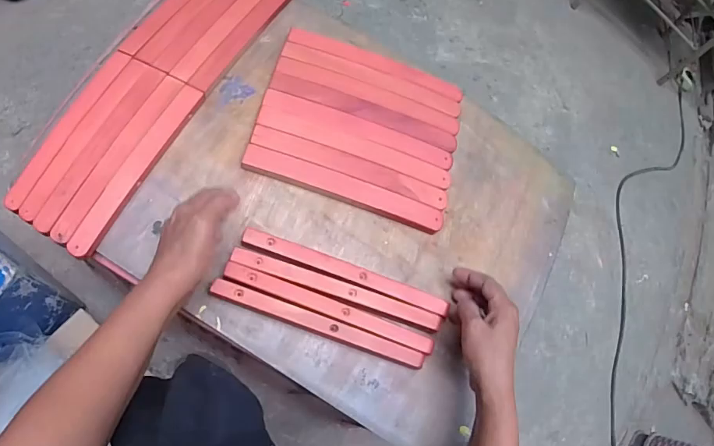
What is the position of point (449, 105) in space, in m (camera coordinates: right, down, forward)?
(0.121, -0.146, 0.583)

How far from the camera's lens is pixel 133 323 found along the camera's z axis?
312 millimetres

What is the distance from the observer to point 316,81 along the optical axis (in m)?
0.544

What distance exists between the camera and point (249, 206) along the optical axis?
0.496 m

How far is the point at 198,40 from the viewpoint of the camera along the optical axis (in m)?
0.526

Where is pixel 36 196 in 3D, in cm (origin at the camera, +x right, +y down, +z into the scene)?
(-33.2, -3.9, 42.6)

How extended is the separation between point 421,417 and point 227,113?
0.396m

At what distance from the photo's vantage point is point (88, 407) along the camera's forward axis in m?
0.259

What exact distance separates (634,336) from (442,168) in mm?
804

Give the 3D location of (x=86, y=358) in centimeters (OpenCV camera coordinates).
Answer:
(-18.0, 9.0, 27.5)

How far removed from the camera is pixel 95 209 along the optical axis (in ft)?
1.440

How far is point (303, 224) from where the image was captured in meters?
0.505

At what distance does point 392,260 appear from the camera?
1.696 ft

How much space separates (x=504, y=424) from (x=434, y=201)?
0.817ft

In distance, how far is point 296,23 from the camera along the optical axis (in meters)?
0.580

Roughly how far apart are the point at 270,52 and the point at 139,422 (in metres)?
0.445

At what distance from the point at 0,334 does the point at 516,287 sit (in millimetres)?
631
